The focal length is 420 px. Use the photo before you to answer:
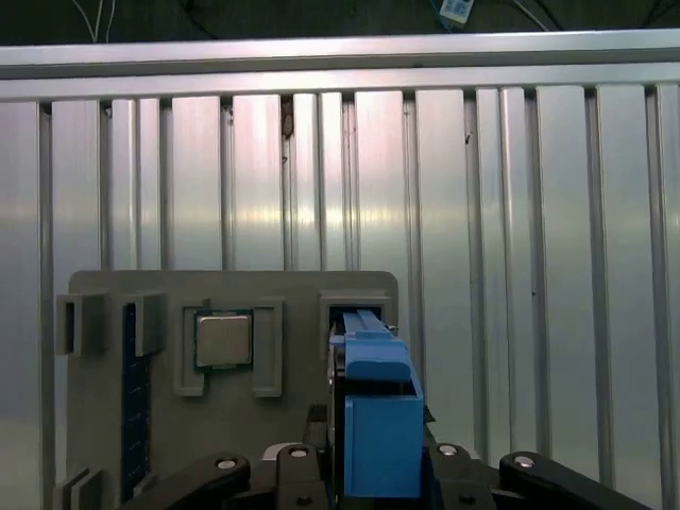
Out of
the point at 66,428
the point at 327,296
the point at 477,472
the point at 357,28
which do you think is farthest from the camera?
the point at 357,28

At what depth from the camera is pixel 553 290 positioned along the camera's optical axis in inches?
10.75

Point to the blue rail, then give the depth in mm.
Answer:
(377,424), 111 mm

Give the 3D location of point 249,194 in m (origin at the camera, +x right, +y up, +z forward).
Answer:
(-0.057, 0.042, 0.274)

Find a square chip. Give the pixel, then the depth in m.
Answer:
(222, 341), 0.253 m

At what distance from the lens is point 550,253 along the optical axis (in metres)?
0.274

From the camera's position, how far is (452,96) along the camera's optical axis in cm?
27.6

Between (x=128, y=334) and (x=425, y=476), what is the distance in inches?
7.72

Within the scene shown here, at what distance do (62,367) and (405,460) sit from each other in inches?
10.02

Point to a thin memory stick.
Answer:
[134,405]

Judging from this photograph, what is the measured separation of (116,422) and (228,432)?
2.78 inches

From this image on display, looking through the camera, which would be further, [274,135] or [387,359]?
[274,135]

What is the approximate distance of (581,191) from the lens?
27.4cm

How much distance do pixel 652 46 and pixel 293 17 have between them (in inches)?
41.71

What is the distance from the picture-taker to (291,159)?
28.0 cm

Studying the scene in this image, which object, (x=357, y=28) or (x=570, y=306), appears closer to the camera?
(x=570, y=306)

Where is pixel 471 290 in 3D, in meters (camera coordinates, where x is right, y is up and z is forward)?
(0.087, -0.020, 0.275)

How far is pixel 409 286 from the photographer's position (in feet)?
0.897

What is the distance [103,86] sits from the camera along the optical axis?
276 mm

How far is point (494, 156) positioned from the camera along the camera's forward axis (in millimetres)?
276
